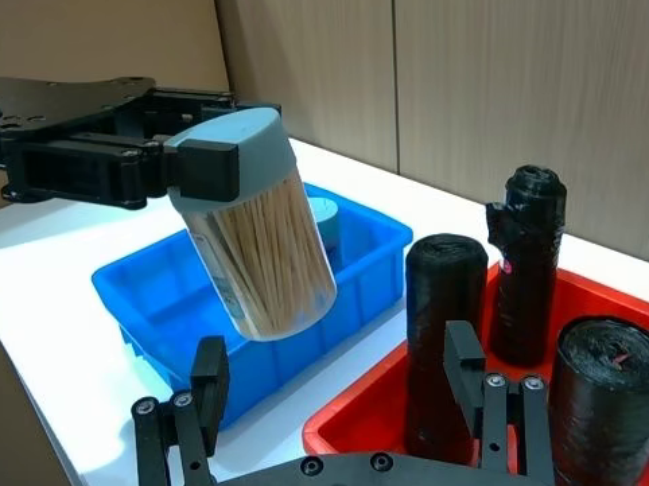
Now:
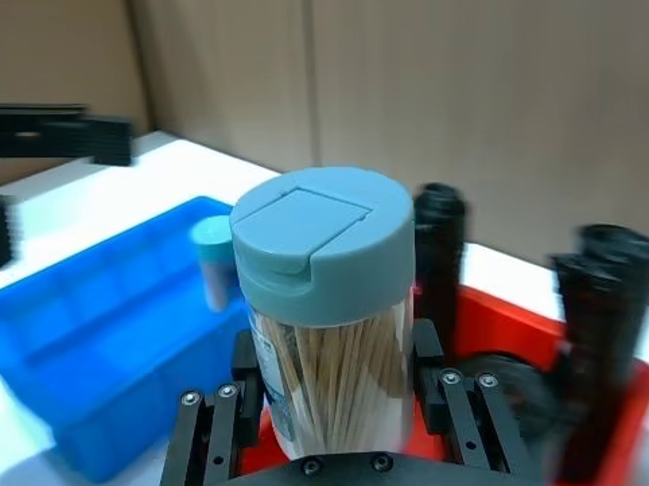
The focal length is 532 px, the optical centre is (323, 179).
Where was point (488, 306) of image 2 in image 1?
[581, 287]
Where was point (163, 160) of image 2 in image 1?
hidden
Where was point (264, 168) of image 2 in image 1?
[348, 158]
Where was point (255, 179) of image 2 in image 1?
[340, 168]
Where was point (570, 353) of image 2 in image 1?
out of view
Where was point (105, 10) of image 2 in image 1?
[199, 9]
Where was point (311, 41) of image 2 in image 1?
[398, 33]
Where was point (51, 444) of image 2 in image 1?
[169, 397]
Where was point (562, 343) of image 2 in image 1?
out of view
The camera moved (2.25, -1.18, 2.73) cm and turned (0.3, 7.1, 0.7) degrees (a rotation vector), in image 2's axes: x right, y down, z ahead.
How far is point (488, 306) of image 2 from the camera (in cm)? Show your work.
In image 1: (581, 287)
Lens distortion: small
With the camera's turn undone = (581, 287) rotated by (-0.3, -7.1, -0.7) degrees = (505, 282)
Shift in y = 282 − 306 = -24 px
Pixels from centre = 282 − 179 = 103 px
Depth = (focal length × move down − pixels from centre × move ahead) / shift = (532 × (-1.18) − 103 × 2.73) / (-24) = (-627.76 − 281.19) / (-24) = -908.95 / (-24) = 37.9 cm
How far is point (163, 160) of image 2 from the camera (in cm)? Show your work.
In image 1: hidden, so can't triangulate
Depth ≈ 83.2 cm
